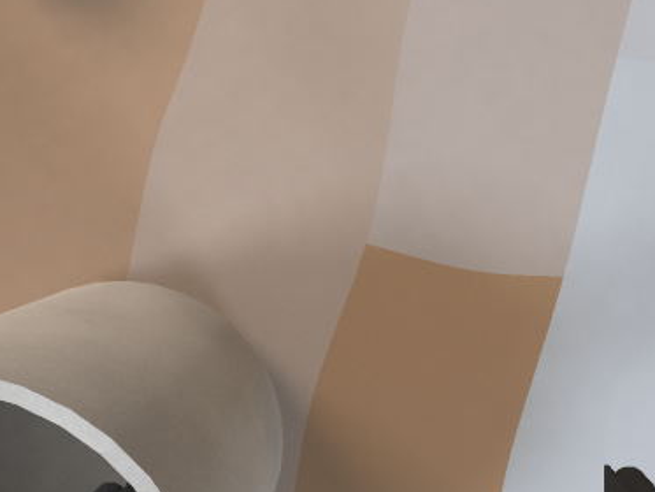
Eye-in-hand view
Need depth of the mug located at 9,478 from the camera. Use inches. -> approximately 7.2 in
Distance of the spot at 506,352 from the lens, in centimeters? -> approximately 17.4 cm
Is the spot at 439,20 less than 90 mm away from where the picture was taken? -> nope
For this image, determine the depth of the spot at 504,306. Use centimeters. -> approximately 17.3 cm
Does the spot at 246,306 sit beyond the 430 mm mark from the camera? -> nope
